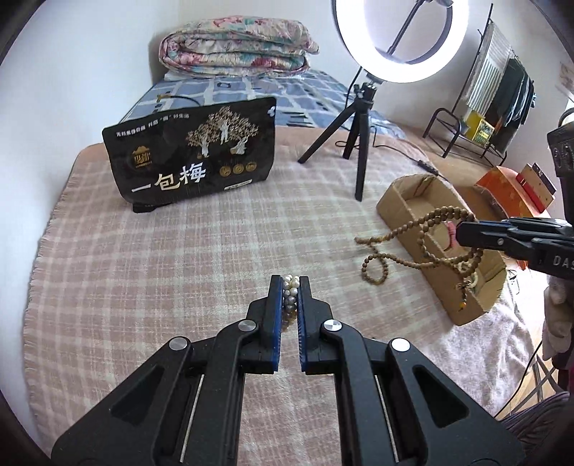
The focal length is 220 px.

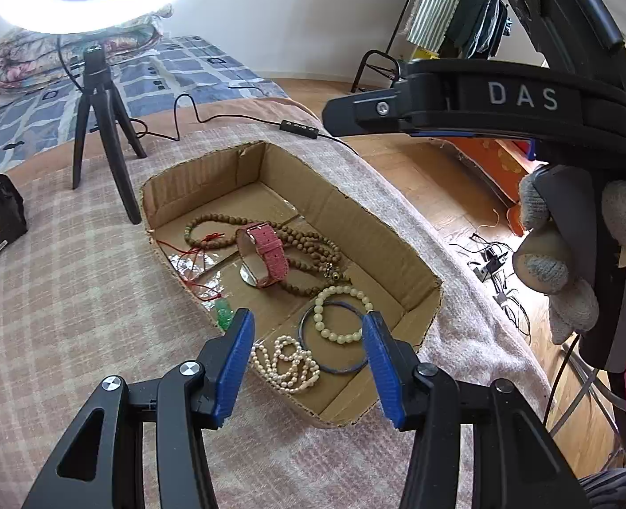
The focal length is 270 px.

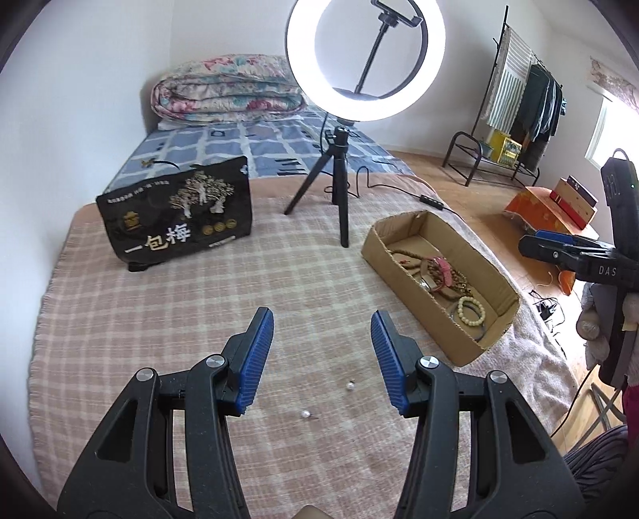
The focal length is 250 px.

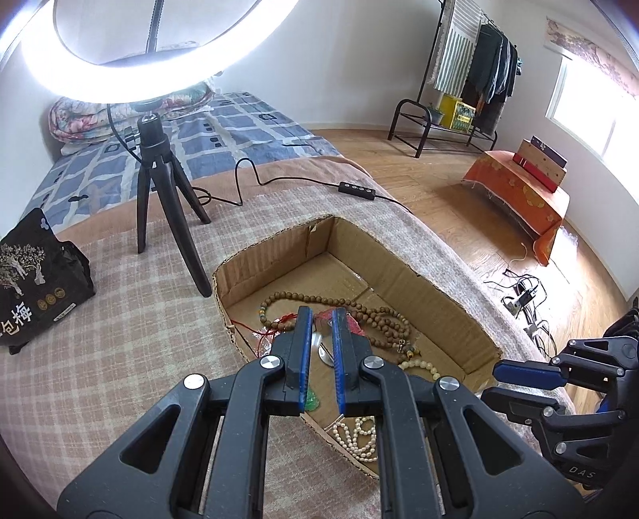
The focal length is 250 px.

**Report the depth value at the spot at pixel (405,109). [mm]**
about 1684 mm

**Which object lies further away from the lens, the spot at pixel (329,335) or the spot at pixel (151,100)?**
the spot at pixel (329,335)

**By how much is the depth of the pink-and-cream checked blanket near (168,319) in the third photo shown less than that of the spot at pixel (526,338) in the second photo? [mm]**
474 mm

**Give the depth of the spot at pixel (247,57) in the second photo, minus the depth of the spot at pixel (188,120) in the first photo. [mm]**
1092 mm

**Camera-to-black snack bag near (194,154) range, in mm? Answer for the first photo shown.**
about 268 mm

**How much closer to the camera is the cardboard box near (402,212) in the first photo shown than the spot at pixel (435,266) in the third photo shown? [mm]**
100 mm

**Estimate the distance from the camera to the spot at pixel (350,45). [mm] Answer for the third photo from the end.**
about 1571 mm

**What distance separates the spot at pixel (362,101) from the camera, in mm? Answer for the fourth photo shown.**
about 1644 mm

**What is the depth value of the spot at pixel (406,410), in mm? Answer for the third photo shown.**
about 63 mm

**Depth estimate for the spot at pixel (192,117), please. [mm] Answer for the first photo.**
about 226 mm

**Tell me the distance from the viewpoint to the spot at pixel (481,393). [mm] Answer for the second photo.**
about 68 mm

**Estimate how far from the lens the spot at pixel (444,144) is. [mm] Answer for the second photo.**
about 1435 mm

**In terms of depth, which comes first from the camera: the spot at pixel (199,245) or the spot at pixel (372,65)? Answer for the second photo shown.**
the spot at pixel (199,245)

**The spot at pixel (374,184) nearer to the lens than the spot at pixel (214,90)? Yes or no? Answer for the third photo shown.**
yes

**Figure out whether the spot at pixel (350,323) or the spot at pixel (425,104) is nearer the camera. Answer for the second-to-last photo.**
the spot at pixel (350,323)

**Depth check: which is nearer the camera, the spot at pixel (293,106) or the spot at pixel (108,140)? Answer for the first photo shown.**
the spot at pixel (108,140)

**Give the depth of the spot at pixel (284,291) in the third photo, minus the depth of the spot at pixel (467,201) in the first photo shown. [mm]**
-793 mm

